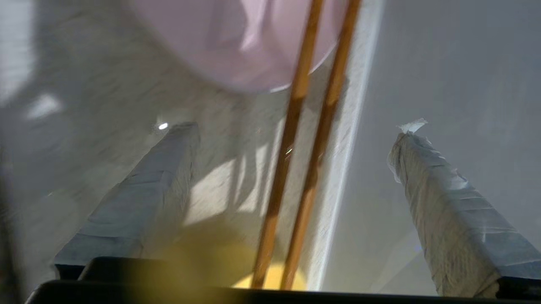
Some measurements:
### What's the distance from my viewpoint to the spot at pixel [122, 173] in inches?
5.3 inches

